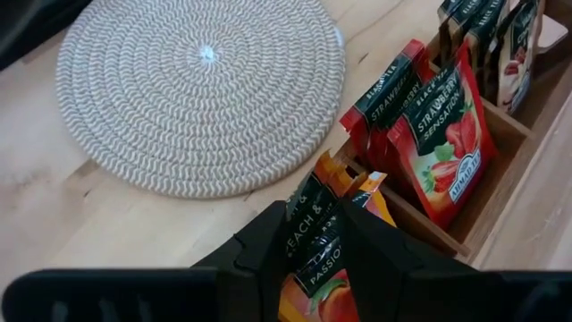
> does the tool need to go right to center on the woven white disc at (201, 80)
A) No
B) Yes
A) No
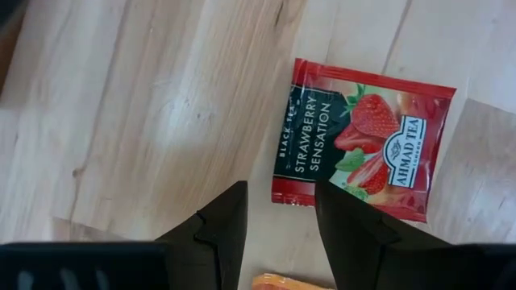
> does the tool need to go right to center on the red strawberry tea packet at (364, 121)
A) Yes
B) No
A) Yes
